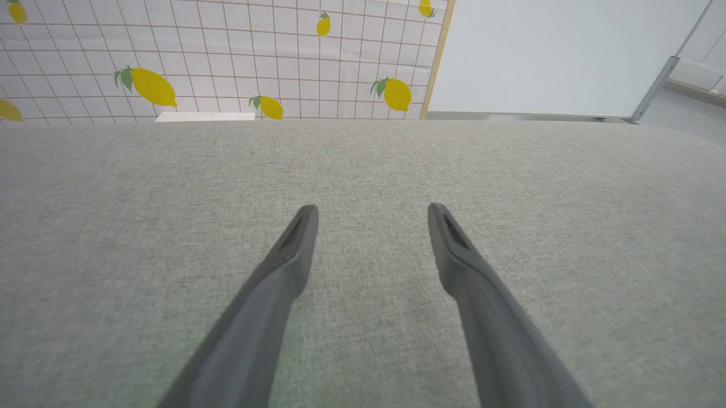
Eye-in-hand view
Query: Point (631,174) — depth?
[1] 0.22m
[2] 0.15m
[3] 0.07m
[4] 0.10m
Result: 1
Query: the depth at point (171,115)?
[1] 0.59m
[2] 1.26m
Result: 1
Query: What's the camera-distance offset of point (509,165) beyond point (187,247)?
[1] 0.15m
[2] 0.09m
[3] 0.39m
[4] 0.24m
Result: 2
Query: In terms of distance to the camera, which is greater: point (375,308) or point (264,223)?
[1] point (264,223)
[2] point (375,308)
Result: 1
Query: Any idea how far point (375,308) is from point (539,300)?
[1] 0.02m
[2] 0.07m
[3] 0.04m
[4] 0.03m
Result: 2
Query: Does point (539,300) sit beyond the 0.07m mark from the camera?
[1] No
[2] Yes
Result: 2
Query: What's the length of the vector from point (509,165) to point (631,174)?
[1] 0.11m
[2] 0.07m
[3] 0.05m
Result: 1
